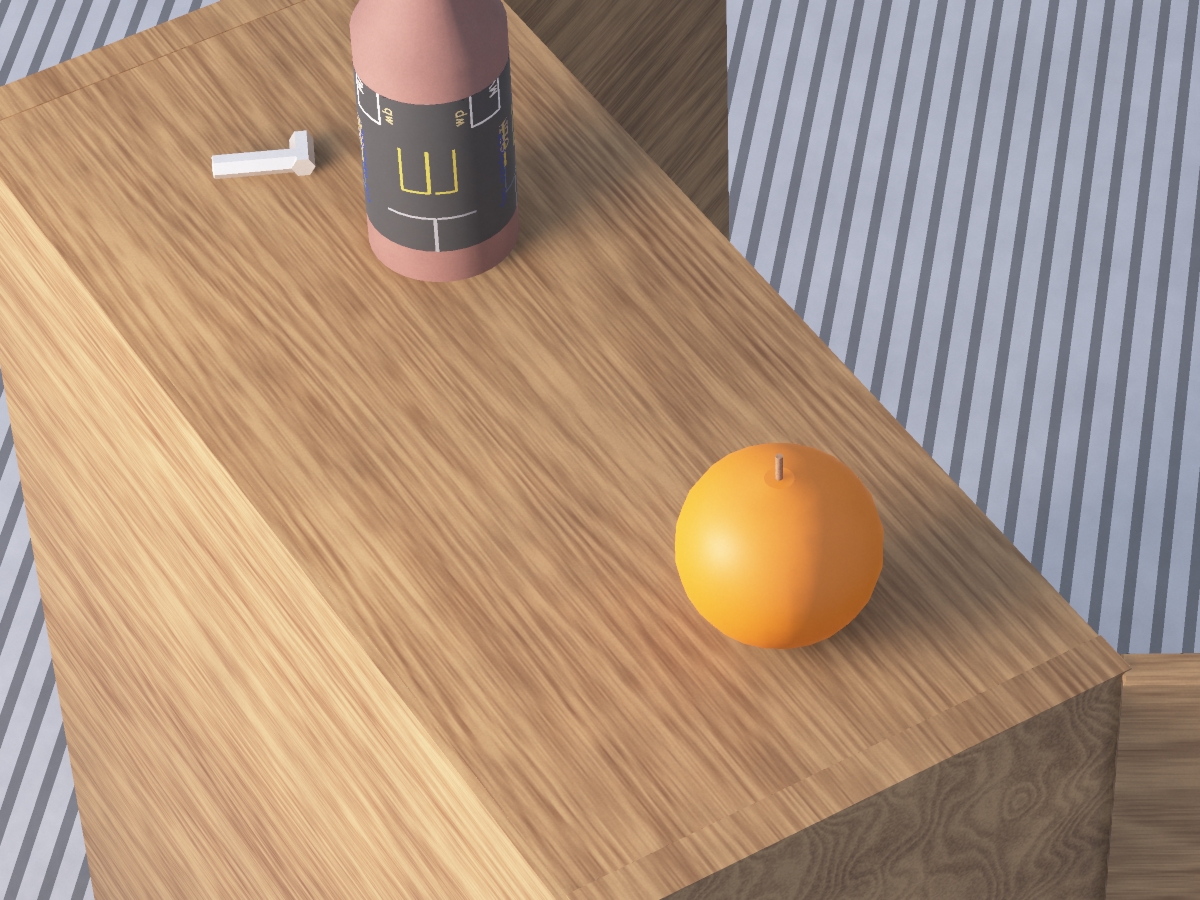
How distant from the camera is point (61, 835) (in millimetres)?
2361

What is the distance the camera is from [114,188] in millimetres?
1634

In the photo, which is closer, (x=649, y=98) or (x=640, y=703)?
(x=640, y=703)

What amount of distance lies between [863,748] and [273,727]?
0.890ft

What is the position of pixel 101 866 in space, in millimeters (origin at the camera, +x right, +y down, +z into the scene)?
(-222, 186, 1955)

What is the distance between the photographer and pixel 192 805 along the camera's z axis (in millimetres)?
1761

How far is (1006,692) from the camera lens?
144.4 centimetres

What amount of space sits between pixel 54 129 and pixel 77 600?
0.752ft

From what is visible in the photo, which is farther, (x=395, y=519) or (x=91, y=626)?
(x=91, y=626)

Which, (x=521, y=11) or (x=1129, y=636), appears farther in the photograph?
(x=1129, y=636)

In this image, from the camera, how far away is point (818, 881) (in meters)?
1.429

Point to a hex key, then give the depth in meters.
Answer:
(269, 160), 1.632 meters

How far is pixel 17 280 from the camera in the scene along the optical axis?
167.8cm

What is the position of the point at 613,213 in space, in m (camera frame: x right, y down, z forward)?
(0.005, -0.087, 1.616)

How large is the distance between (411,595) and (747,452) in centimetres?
12.9

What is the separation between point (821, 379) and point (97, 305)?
0.265m

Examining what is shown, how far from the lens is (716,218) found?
6.874ft

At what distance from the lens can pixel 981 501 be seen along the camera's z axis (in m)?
2.517
